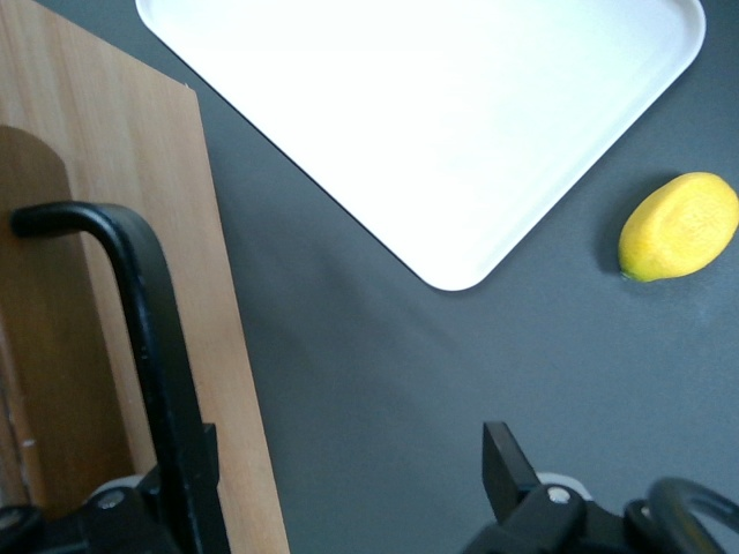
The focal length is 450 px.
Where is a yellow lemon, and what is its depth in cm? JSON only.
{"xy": [680, 226], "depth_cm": 29.1}
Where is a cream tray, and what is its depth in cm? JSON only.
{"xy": [462, 115], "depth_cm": 34.4}
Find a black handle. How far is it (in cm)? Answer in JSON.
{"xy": [149, 346], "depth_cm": 10.7}
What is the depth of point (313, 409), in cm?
39.8
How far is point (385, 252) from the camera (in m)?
0.37
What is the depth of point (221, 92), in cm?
37.4
